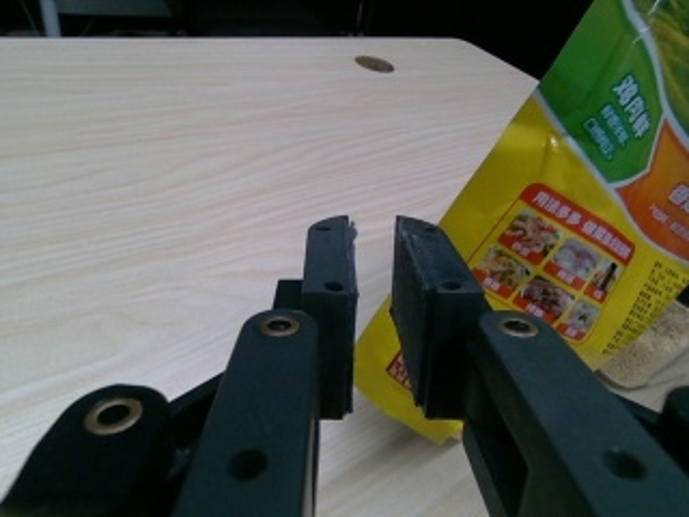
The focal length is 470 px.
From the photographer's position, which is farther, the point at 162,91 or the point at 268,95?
the point at 268,95

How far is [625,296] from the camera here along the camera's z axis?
0.502 ft

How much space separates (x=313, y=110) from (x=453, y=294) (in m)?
0.382

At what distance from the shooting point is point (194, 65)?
44.7 cm

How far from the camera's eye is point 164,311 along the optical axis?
0.757 ft

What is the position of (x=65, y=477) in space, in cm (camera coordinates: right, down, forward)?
(-2.9, 2.3, 4.8)

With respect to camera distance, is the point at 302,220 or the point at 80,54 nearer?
the point at 302,220

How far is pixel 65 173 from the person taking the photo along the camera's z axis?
0.290 m

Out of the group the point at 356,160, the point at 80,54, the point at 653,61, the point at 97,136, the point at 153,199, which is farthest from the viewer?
the point at 80,54

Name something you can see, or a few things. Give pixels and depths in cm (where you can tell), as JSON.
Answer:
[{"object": "glass jar", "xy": [685, 313]}, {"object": "pouch", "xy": [627, 184], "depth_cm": 14.4}]

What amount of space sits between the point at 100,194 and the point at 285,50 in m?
0.326

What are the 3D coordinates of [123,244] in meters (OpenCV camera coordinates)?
(-0.122, -0.008, 0.258)

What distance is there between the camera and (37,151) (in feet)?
0.984

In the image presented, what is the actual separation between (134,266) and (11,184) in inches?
3.97

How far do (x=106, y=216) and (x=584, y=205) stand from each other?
0.247 m

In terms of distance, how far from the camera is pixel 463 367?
0.082 meters

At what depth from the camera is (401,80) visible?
0.541m

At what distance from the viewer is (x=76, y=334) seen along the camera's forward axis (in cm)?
21.0
